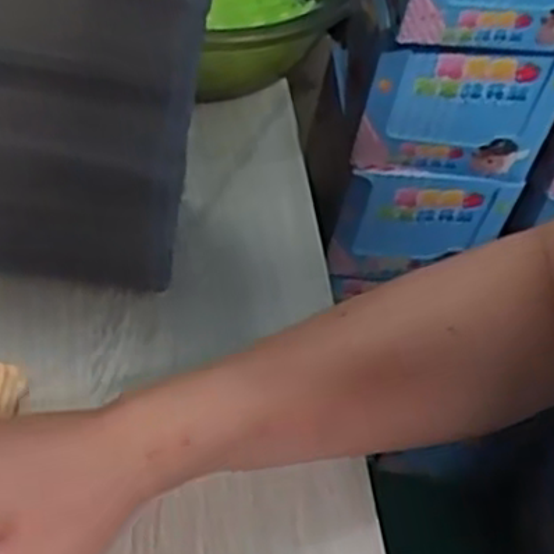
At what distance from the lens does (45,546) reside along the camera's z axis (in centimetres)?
30.9

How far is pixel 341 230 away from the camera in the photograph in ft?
2.620

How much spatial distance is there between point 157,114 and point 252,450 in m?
0.146

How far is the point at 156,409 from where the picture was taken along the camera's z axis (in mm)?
343

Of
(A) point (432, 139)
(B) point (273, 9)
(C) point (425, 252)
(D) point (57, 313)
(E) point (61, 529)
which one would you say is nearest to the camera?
(E) point (61, 529)

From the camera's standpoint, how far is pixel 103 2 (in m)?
0.341

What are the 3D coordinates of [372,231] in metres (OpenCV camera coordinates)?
(0.082, -0.040, 0.800)

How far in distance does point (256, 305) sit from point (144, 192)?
0.096 meters

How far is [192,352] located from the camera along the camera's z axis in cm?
46.0

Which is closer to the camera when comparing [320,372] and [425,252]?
[320,372]

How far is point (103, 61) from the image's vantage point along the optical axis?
363mm

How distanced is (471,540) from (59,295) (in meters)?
0.786

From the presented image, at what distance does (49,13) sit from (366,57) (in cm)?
51.9

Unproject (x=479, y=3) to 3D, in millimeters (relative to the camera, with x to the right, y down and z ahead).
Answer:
(136, -186, 627)

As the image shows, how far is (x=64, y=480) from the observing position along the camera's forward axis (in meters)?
0.315

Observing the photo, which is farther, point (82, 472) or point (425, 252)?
point (425, 252)

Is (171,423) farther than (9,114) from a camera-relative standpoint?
No

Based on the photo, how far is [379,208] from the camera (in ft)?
2.555

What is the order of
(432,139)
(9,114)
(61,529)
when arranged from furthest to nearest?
1. (432,139)
2. (9,114)
3. (61,529)

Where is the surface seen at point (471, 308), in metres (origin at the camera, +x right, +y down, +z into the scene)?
(0.080, 0.013, 0.387)

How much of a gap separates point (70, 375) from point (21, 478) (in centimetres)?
13.6

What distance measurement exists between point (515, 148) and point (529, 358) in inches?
14.78

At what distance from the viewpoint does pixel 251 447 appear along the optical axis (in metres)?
0.361
